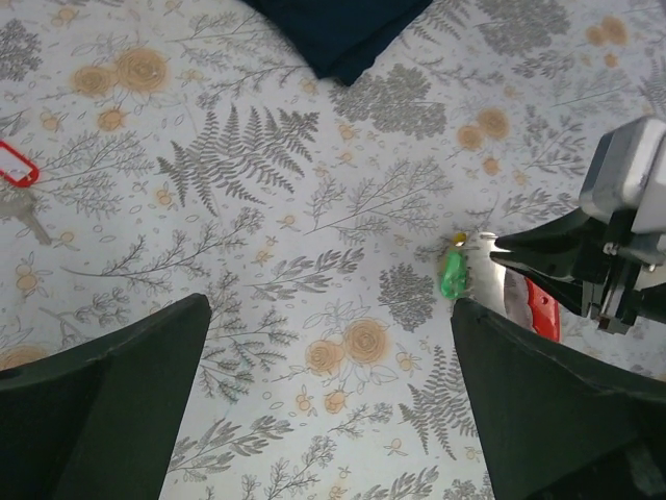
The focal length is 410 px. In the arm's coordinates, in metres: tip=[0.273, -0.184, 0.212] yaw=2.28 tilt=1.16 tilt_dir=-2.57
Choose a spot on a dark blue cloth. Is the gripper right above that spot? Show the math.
Dark blue cloth: at (338, 35)
Where the gripper would land: (257, 339)
Gap right in the image ~ 0.060 m
Gap up in the image ~ 0.290 m
Image right, in the arm's axes = (cos(yaw), sin(yaw)) = (cos(2.28), sin(2.28)) = (-0.651, 0.759)
Image up, in the arm's axes = (-sin(yaw), cos(yaw)) = (-0.759, -0.651)
Move = gap right * image right + gap up * image up = 0.060 * (-0.651, 0.759) + 0.290 * (-0.759, -0.651) = (-0.259, -0.143) m
Target = tip + move = (0.273, -0.184) + (-0.259, -0.143) = (0.014, -0.327) m
Distance to move = sqrt((-0.259)**2 + (-0.143)**2) = 0.296 m
Lined up (within 0.02 m)? 0.296 >= 0.02, so no
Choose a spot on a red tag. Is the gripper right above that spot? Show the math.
Red tag: at (19, 171)
Where the gripper would land: (257, 339)
Gap right in the image ~ -0.190 m
Gap up in the image ~ 0.123 m
Image right, in the arm's axes = (cos(yaw), sin(yaw)) = (cos(2.28), sin(2.28)) = (-0.651, 0.759)
Image up, in the arm's axes = (-sin(yaw), cos(yaw)) = (-0.759, -0.651)
Move = gap right * image right + gap up * image up = -0.190 * (-0.651, 0.759) + 0.123 * (-0.759, -0.651) = (0.030, -0.224) m
Target = tip + move = (0.273, -0.184) + (0.030, -0.224) = (0.303, -0.408) m
Distance to move = sqrt(0.030**2 + (-0.224)**2) = 0.226 m
Lined up (within 0.02 m)? 0.226 >= 0.02, so no
